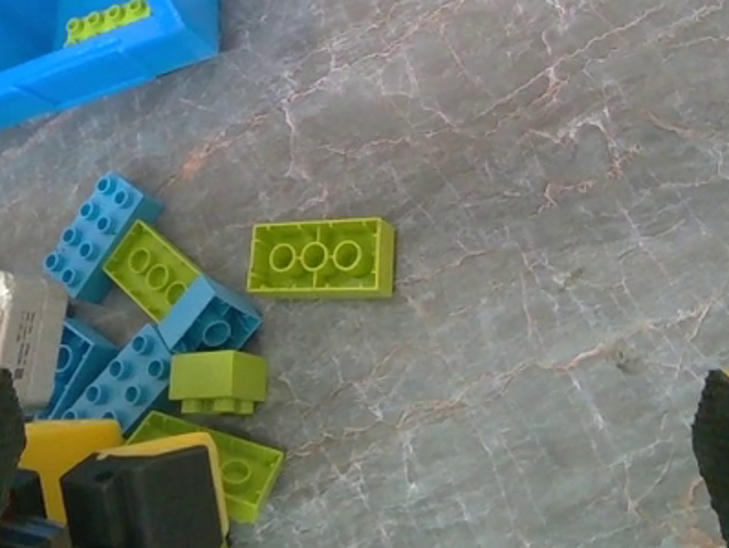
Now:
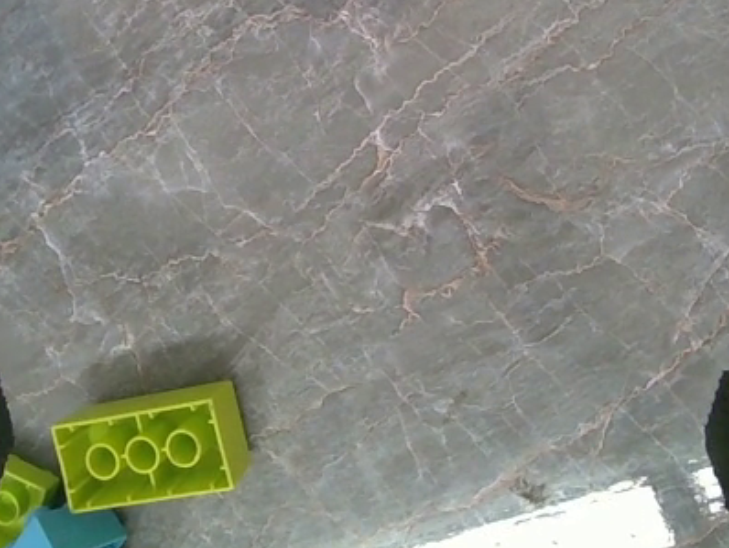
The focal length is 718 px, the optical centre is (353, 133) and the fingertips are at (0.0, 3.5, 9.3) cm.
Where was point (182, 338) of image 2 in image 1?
[364, 198]
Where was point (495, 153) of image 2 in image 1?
[641, 91]
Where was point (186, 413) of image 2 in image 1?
[358, 227]
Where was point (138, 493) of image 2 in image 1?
[301, 284]
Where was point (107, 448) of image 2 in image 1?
[289, 247]
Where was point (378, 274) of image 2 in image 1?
[529, 168]
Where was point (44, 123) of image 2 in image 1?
[311, 42]
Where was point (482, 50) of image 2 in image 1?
[643, 21]
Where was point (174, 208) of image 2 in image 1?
[386, 105]
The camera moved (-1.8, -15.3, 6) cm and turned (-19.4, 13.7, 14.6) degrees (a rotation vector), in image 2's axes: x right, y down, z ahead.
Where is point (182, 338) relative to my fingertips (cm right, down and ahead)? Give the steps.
Match in image 1: (364, 198)
Lens distortion: small
Corrected for the turn = (364, 198) rotated by (19.4, -13.7, -14.6) degrees = (172, -31)
Disparity in y = -31 − 338 = -369 px
Pixels from centre = -31 − 133 = -164 px
Depth = (focal length × move down − pixels from centre × move ahead) / disparity = (718 × (-15.3) − (-164) × 6) / (-369) = (-10985.4 − (-984)) / (-369) = -10001.4 / (-369) = 27.1 cm
Right of the camera = (x − centre x) × depth / focal length = (182 − 353) × 27.1 / 718 = -6.5 cm
Down from the camera = (y − centre y) × depth / focal length = (338 − 133) × 27.1 / 718 = 7.7 cm
From the fingertips = (right, down, depth) − fingertips = (-6.5, 7.7, 27.1) − (0.0, 3.5, 9.3) = (-6.5, 4.2, 17.8) cm
Between the fingers? no
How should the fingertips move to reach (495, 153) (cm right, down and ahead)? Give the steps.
Match in image 1: (641, 91)
Lens distortion: small
Corrected for the turn = (641, 91) rotated by (19.4, -13.7, -14.6) degrees = (422, -210)
Disparity in y = -210 − 153 = -363 px
Pixels from centre = -210 − 133 = -343 px
Depth = (focal length × move down − pixels from centre × move ahead) / disparity = (718 × (-15.3) − (-343) × 6) / (-363) = (-10985.4 − (-2058)) / (-363) = -8927.4 / (-363) = 24.6 cm
Right of the camera = (x − centre x) × depth / focal length = (495 − 353) × 24.6 / 718 = 4.9 cm
Down from the camera = (y − centre y) × depth / focal length = (153 − 133) × 24.6 / 718 = 0.7 cm
From the fingertips = (right, down, depth) − fingertips = (4.9, 0.7, 24.6) − (0.0, 3.5, 9.3) = (4.9, -2.8, 15.3) cm
Between the fingers? no
